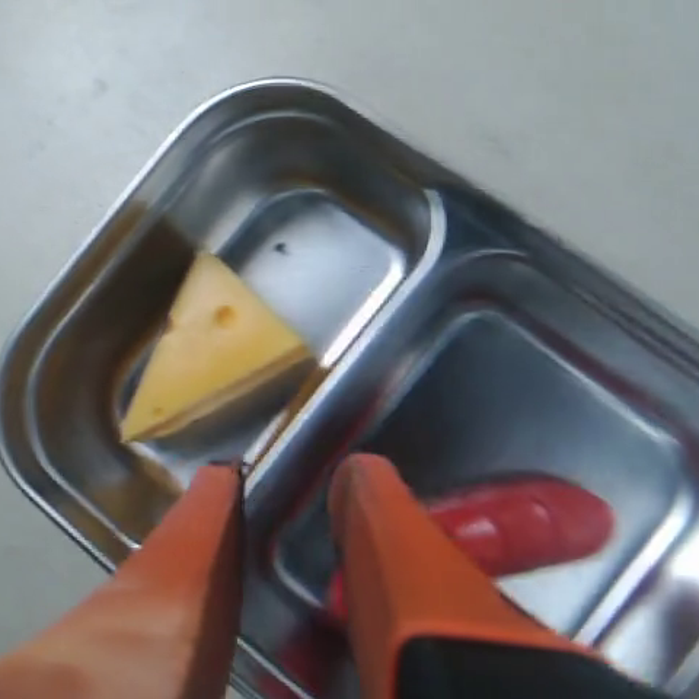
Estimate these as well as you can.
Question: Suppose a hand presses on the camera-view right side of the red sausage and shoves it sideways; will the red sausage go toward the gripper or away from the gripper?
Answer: toward the gripper

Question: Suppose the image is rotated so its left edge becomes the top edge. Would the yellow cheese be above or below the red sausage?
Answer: above

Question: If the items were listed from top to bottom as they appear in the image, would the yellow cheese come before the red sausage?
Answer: yes

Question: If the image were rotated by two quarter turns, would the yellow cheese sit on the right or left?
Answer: right

